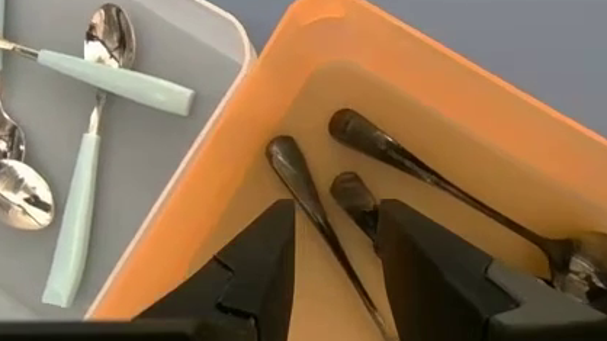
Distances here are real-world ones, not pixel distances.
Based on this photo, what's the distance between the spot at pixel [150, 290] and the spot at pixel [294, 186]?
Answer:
around 0.081 m
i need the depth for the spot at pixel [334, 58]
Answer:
around 0.231 m
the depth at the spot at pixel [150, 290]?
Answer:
around 0.212 m
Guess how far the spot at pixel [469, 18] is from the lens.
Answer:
around 0.236 m
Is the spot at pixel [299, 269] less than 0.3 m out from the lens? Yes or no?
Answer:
yes
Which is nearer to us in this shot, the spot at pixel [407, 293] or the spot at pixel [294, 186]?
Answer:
the spot at pixel [407, 293]
